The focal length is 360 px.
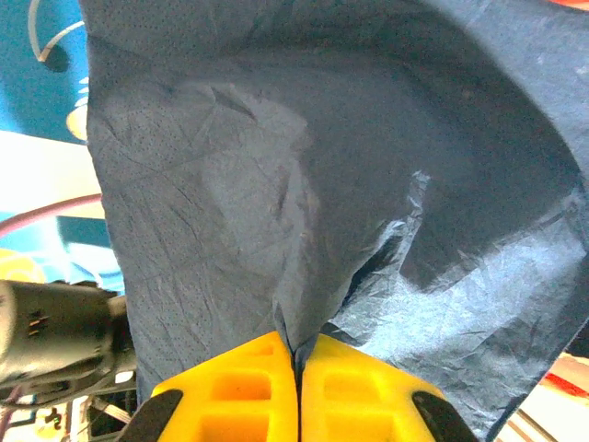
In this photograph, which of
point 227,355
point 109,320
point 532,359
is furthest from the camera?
point 109,320

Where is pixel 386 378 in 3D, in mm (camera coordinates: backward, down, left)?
(-68, 30, -18)

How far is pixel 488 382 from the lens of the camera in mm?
177

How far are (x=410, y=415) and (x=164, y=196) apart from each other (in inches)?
5.63

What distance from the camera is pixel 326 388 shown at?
6.8cm

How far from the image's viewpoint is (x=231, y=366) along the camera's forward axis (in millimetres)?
72

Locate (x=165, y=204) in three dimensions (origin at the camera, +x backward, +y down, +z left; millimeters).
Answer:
(-169, -8, 60)

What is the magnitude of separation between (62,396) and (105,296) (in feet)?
0.232

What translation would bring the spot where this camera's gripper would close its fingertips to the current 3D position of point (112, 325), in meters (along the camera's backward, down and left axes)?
(-0.137, 0.034, 0.117)

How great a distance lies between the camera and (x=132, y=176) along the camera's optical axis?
0.169 metres

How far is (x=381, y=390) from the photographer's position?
0.217 feet

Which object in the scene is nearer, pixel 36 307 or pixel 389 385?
pixel 389 385

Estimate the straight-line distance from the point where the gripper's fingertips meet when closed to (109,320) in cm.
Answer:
18.2

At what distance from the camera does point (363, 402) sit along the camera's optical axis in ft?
0.199

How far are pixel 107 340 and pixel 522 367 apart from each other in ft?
0.776

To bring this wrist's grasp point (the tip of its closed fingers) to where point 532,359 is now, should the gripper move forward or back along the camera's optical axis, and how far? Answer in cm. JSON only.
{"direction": "forward", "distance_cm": 8.6}

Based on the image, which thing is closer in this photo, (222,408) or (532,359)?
(222,408)

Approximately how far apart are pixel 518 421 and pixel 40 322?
0.500 m

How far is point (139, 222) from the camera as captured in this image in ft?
0.554

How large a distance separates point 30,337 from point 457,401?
22.1 centimetres

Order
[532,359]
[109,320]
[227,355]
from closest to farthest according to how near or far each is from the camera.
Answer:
[227,355] → [532,359] → [109,320]

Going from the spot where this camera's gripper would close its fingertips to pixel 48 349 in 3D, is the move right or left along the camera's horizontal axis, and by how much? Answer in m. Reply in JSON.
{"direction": "left", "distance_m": 0.136}

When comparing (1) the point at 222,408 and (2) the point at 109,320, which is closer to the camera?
(1) the point at 222,408

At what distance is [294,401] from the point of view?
6.2 cm

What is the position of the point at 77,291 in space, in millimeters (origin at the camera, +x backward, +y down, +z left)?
(-225, 44, 135)

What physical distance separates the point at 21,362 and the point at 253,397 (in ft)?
0.591

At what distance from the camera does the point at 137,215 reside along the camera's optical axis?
0.554 ft
